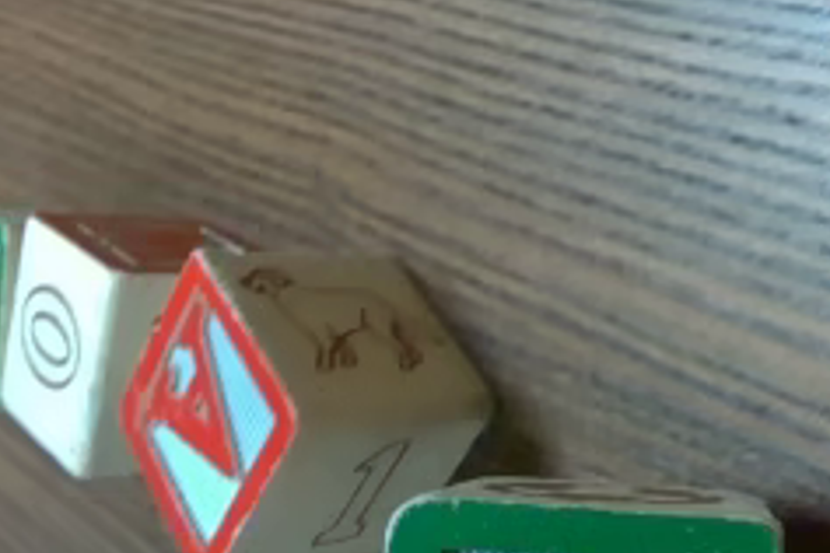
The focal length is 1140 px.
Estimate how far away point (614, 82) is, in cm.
13.2
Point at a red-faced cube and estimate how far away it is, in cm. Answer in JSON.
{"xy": [302, 407], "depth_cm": 12.2}
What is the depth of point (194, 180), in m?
0.193
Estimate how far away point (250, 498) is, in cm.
12.5
